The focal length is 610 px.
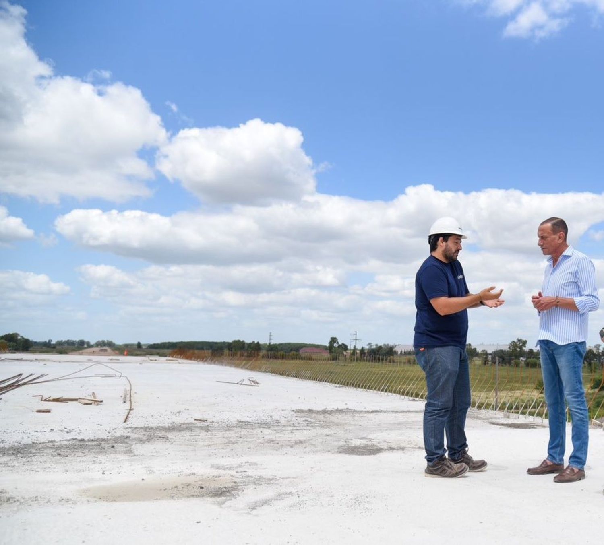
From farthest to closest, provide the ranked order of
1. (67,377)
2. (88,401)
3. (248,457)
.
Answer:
(67,377), (88,401), (248,457)

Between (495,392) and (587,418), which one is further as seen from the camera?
(495,392)

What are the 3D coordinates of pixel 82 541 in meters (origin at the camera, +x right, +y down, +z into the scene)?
(-0.98, 1.20, 2.72)

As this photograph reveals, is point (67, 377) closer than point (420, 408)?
No

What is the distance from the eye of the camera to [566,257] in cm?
429

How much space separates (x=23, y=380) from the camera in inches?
556

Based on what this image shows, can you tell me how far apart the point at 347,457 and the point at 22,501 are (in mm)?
2399

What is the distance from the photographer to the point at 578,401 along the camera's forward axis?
4.07 metres

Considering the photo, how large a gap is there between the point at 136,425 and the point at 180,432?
78 cm

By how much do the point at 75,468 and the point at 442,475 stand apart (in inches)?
102

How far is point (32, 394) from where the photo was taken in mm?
10539

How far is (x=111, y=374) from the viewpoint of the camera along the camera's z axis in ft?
56.8

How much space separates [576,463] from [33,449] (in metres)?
4.30

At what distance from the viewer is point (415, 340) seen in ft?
14.0

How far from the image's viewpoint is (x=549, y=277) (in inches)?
174

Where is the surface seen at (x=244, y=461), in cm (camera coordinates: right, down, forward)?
(-44, 145, 470)

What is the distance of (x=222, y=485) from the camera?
382cm

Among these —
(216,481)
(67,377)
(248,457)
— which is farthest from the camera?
(67,377)

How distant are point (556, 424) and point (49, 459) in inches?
150

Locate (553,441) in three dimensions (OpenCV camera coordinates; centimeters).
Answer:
(175, 118, 427)

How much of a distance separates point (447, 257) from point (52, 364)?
81.4 ft

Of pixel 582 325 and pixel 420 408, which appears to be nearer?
pixel 582 325

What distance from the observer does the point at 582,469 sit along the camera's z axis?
13.1 feet
